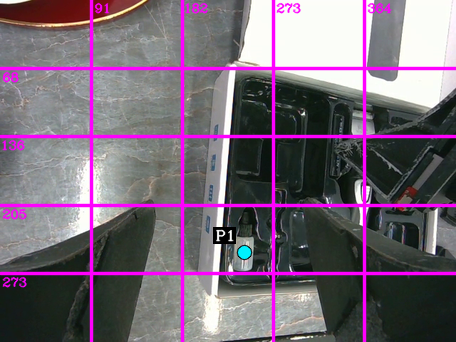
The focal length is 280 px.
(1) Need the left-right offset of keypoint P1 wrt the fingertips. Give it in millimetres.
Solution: right: 13
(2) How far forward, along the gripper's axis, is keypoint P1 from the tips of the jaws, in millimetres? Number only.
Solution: 26
